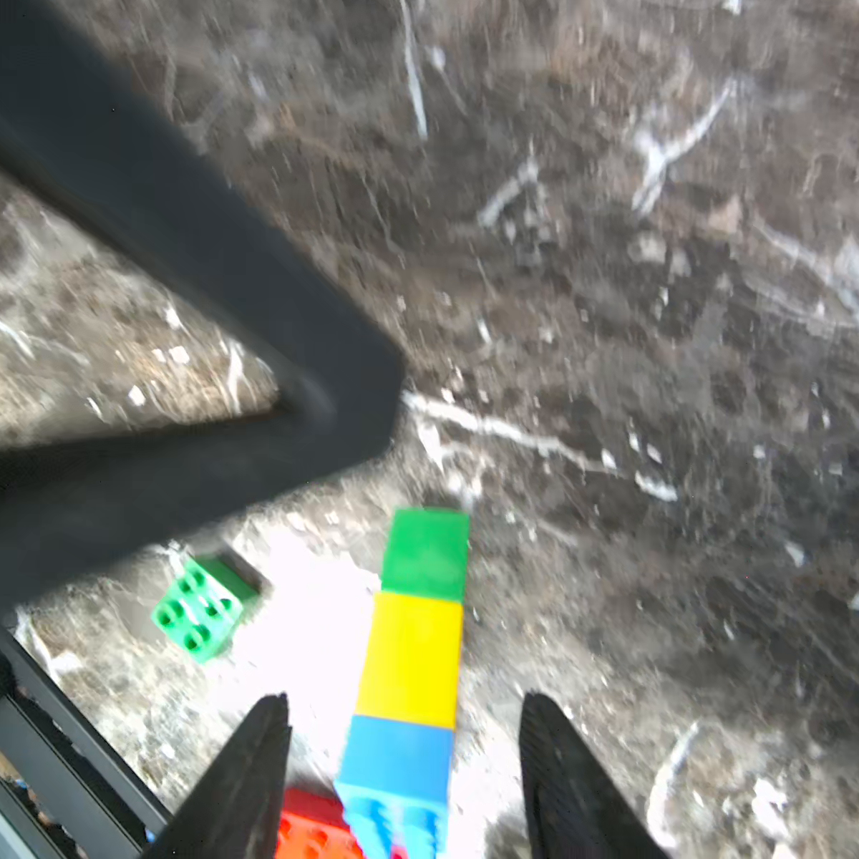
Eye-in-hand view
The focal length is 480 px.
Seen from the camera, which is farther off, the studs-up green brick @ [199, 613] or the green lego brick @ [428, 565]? the studs-up green brick
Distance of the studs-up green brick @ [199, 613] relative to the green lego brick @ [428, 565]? 10.9 centimeters
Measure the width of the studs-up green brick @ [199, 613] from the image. 3.3 centimeters
